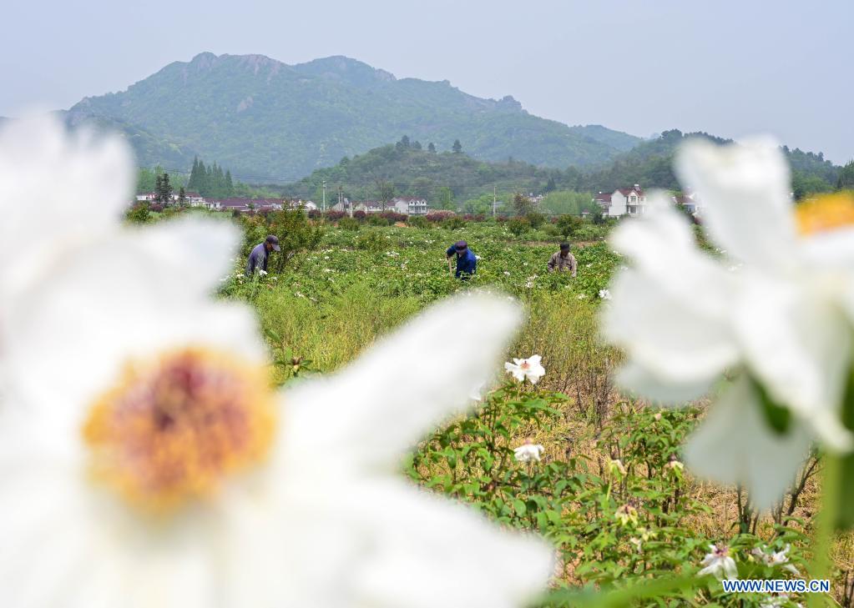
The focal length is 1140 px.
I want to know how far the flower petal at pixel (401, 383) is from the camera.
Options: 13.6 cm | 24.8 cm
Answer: 24.8 cm
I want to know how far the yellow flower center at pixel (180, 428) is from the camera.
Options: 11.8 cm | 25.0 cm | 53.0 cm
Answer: 25.0 cm
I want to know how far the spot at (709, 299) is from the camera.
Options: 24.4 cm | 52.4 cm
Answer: 24.4 cm
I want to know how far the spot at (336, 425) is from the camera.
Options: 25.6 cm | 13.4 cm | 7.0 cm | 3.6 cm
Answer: 25.6 cm
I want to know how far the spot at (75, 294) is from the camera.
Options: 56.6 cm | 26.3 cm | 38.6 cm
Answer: 26.3 cm
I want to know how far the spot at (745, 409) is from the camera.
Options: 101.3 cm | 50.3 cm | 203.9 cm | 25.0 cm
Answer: 25.0 cm
